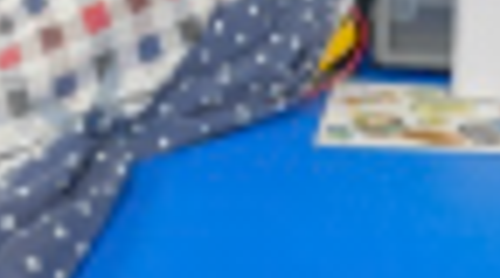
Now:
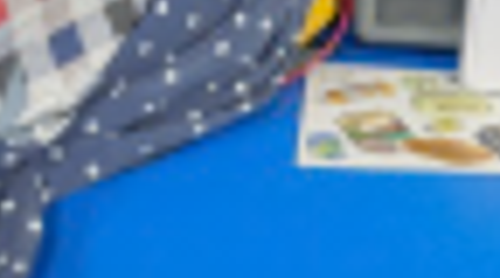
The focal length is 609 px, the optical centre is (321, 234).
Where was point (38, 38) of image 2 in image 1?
[129, 41]
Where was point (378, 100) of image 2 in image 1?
[385, 105]
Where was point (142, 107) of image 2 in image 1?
[202, 98]
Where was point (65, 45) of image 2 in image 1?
[148, 48]
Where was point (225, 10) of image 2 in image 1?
[265, 31]
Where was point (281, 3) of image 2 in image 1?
[307, 28]
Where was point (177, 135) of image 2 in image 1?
[228, 121]
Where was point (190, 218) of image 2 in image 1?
[233, 173]
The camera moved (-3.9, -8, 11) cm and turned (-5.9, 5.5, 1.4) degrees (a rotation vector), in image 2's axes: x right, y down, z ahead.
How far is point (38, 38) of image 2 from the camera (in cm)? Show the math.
In image 1: (129, 41)
Lens distortion: too large to triangulate
Depth ≈ 28.2 cm
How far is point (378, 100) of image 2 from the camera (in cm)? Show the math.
In image 1: (385, 105)
Lens distortion: small
With the camera's turn undone = (385, 105) rotated by (5.9, -5.5, -1.4) degrees = (323, 38)
Shift in y = 38 - 100 = -62 px
Pixels from centre = 38 - 234 = -196 px
Depth = (focal length * move down - pixels from centre * move ahead) / shift = (609 * (-8) - (-196) * 11) / (-62) = (-4872 - (-2156)) / (-62) = -2716 / (-62) = 43.8 cm
